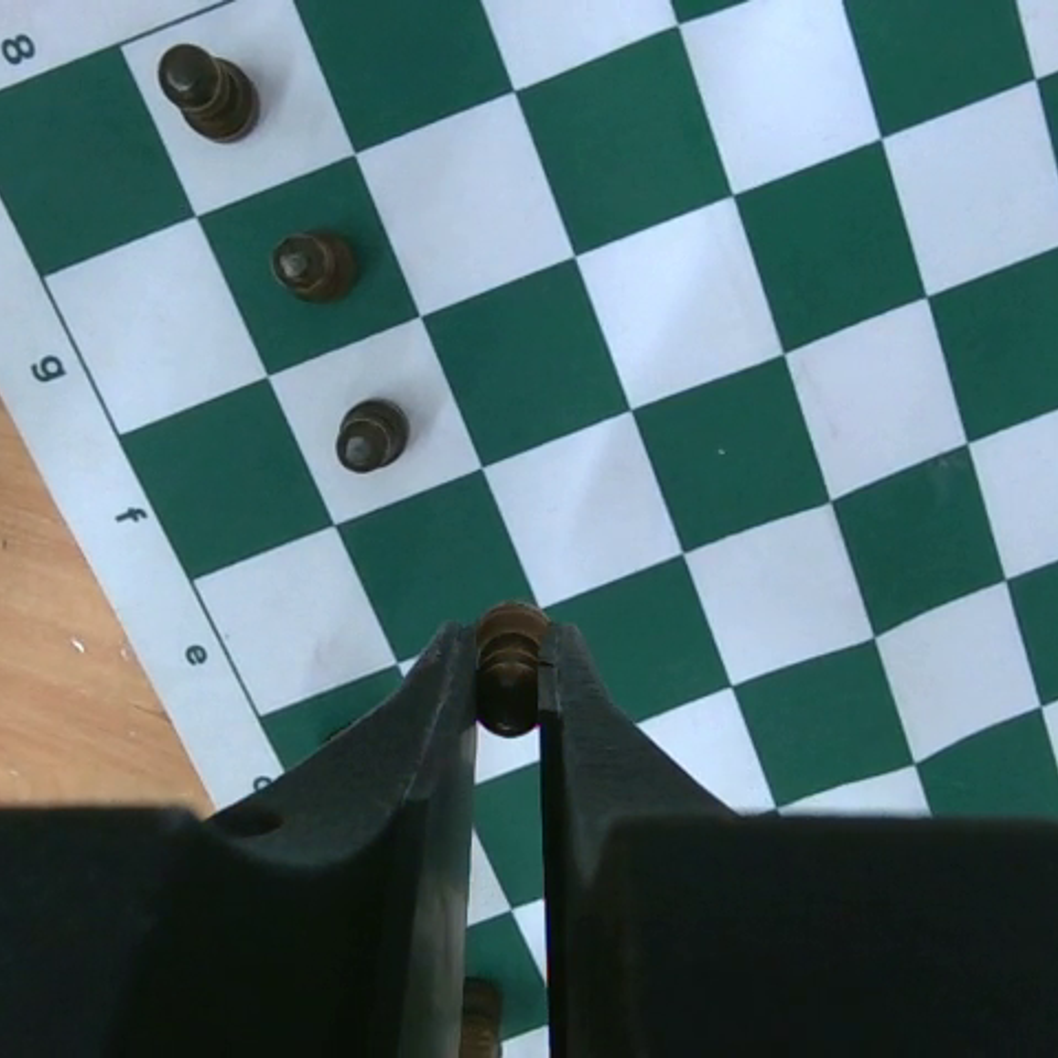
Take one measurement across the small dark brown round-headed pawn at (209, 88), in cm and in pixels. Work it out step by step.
Real span ≈ 1.5 cm
Edge pixels: (183, 116), (234, 64)
Apparent span = √((234 − 183)² + (116 − 64)²) = 73 px
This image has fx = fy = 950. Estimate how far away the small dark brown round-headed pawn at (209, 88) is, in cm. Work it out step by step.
Distance = focal length × real span ÷ apparent span = 950 × 1.5 ÷ 73 = 19.5 cm
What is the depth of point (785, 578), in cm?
23.4
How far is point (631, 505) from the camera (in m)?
0.227
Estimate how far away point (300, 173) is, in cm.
20.6
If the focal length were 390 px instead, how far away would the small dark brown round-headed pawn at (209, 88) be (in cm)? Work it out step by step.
Distance = focal length × real span ÷ apparent span = 390 × 1.5 ÷ 73 = 8.0 cm
